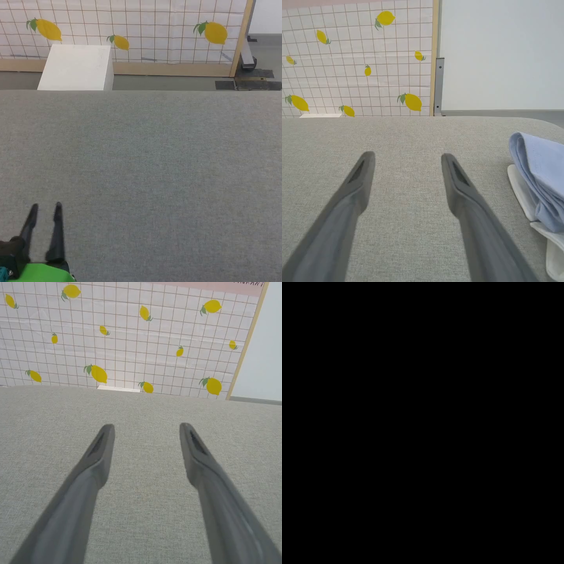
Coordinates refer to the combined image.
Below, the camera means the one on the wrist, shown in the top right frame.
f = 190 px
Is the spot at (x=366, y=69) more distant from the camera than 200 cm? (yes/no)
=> No
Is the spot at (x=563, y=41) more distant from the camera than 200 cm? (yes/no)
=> No
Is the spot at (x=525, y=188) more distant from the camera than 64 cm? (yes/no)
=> No
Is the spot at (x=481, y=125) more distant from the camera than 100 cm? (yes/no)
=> No
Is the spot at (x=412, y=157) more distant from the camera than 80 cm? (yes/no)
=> No
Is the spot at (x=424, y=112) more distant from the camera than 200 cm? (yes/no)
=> No
